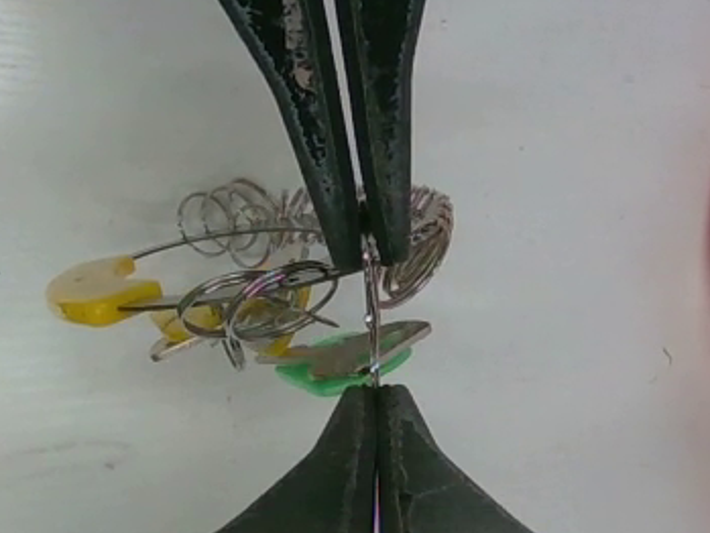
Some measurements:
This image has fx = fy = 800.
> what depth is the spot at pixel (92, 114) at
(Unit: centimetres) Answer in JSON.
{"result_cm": 25.9}
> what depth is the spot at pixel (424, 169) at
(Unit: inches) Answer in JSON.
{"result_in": 11.9}
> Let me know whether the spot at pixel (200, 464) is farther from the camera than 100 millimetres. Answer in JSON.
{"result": true}
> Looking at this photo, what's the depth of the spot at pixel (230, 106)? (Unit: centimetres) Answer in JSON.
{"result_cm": 27.5}
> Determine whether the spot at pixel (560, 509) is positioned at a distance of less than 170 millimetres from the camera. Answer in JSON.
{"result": false}
